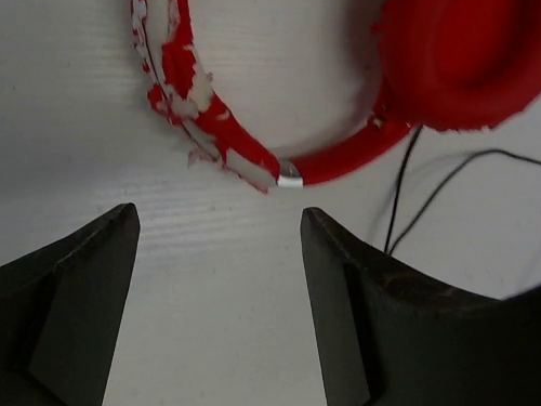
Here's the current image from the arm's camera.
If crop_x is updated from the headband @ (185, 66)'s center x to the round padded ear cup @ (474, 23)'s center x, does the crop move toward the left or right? Right
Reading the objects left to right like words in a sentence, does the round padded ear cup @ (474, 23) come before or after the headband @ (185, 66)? After
